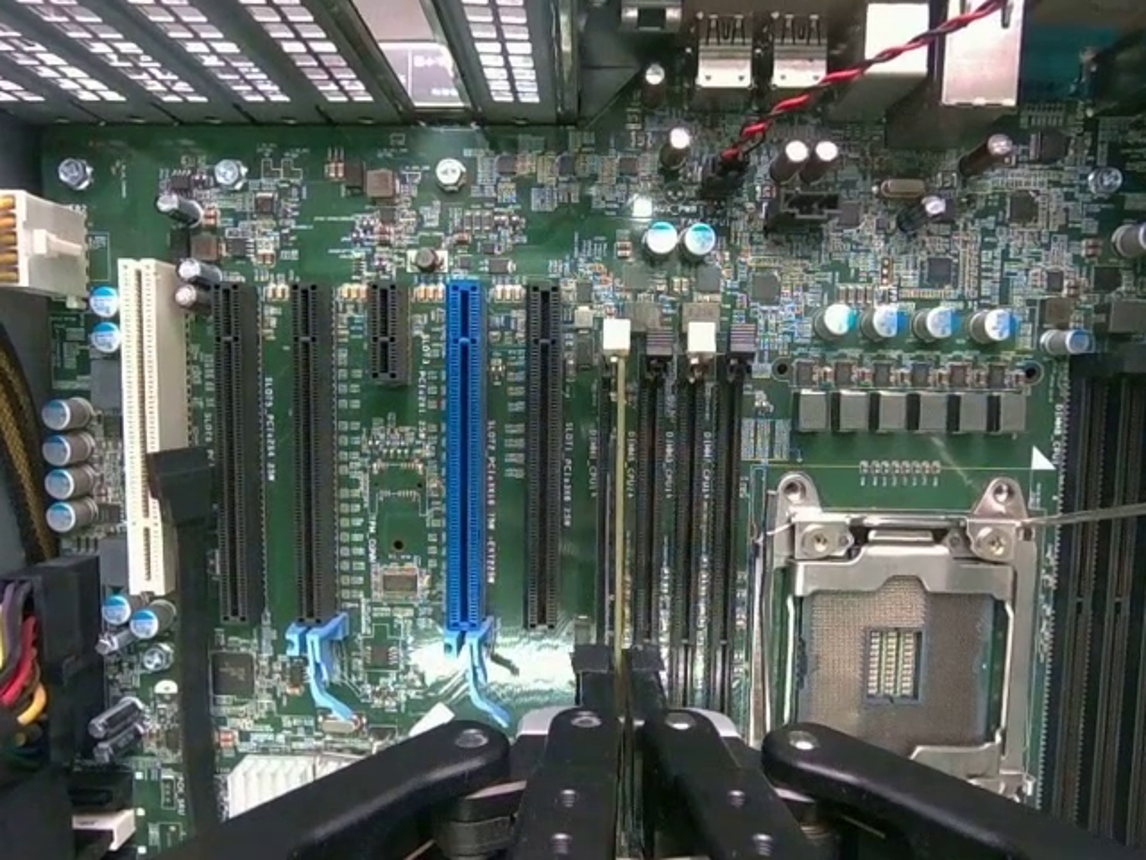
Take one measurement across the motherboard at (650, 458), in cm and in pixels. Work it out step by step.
Actual span ≈ 26.4 cm
Edge pixels: (94, 489), (1065, 436)
Span in pixels = √((1065 − 94)² + (489 − 436)²) = 972 px
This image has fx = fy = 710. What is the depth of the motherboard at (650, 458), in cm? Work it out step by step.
Distance from the camera = focal length × actual span ÷ span in pixels = 710 × 26.4 ÷ 972 = 19.3 cm
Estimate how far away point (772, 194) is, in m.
0.183
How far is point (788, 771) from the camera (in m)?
0.095
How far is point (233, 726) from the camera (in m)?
0.198
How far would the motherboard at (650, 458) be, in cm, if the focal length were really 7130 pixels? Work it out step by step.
Distance from the camera = focal length × actual span ÷ span in pixels = 7130 × 26.4 ÷ 972 = 193.7 cm
